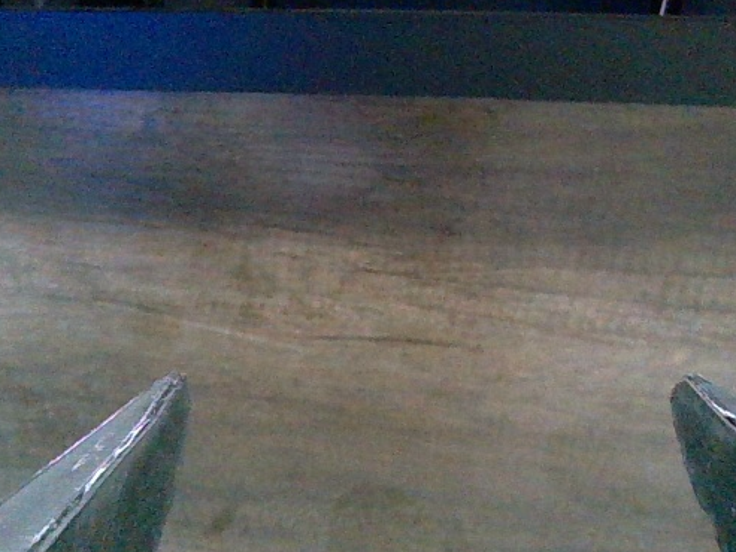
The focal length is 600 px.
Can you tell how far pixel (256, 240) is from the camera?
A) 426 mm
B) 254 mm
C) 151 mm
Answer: B)
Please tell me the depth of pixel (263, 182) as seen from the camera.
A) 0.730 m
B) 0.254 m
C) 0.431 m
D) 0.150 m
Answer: B)
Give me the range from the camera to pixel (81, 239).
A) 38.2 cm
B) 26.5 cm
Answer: B)
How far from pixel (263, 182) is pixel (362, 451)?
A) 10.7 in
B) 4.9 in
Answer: B)
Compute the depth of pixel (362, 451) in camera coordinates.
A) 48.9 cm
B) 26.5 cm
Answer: B)
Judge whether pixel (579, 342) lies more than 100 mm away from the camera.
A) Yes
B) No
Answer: A)
